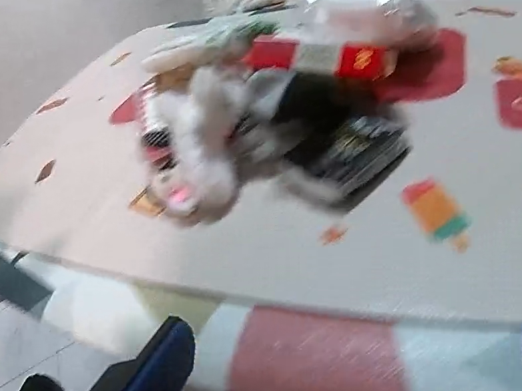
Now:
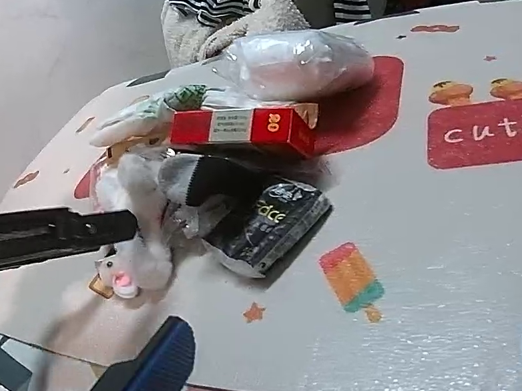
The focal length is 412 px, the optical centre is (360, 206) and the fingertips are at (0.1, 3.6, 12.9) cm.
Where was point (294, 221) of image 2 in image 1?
[375, 154]
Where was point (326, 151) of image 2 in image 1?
[396, 101]
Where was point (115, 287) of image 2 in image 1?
[169, 202]
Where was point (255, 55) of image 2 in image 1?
out of view
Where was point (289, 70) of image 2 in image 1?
[371, 18]
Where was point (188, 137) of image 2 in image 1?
[270, 62]
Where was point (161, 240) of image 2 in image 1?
[227, 160]
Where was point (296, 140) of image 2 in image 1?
[376, 82]
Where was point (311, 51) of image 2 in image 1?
[397, 2]
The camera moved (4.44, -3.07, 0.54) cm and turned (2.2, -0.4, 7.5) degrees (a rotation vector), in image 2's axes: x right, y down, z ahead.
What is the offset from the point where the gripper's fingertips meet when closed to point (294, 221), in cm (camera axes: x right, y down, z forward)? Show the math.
In image 1: (375, 154)
Lens distortion: small
Without the rotation = (375, 154) rotated by (-2.2, 0.4, -7.5) degrees = (372, 168)
Parallax in x = 372 - 294 = 78 px
Pixels from centre = 372 - 360 = 12 px
Depth = (focal length · move right - pixels from centre · move ahead) / parallax = (412 · 4.44 - 12 · 0.54) / 78 = (1829.28 - 6.48) / 78 = 1822.8 / 78 = 23.4 cm
Right of the camera = (x - centre x) · depth / focal length = (294 - 360) · 23.4 / 412 = -3.7 cm
Down from the camera = (y - centre y) · depth / focal length = (221 - 206) · 23.4 / 412 = 0.9 cm
Offset = (right, down, depth) - fingertips = (-3.7, 0.9, 23.4) - (0.1, 3.6, 12.9) = (-3.8, -2.7, 10.5) cm
Between the fingers? no
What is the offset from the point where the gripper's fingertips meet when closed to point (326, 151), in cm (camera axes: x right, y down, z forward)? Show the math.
In image 1: (396, 101)
Lens distortion: small
Without the rotation = (396, 101) rotated by (-2.2, 0.4, -7.5) degrees = (386, 114)
Parallax in x = 386 - 326 = 60 px
Pixels from centre = 386 - 360 = 26 px
Depth = (focal length · move right - pixels from centre · move ahead) / parallax = (412 · 4.44 - 26 · 0.54) / 60 = (1829.28 - 14.04) / 60 = 1815.24 / 60 = 30.3 cm
Right of the camera = (x - centre x) · depth / focal length = (326 - 360) · 30.3 / 412 = -2.5 cm
Down from the camera = (y - centre y) · depth / focal length = (151 - 206) · 30.3 / 412 = -4.0 cm
Offset = (right, down, depth) - fingertips = (-2.5, -4.0, 30.3) - (0.1, 3.6, 12.9) = (-2.6, -7.6, 17.4) cm
Between the fingers? no
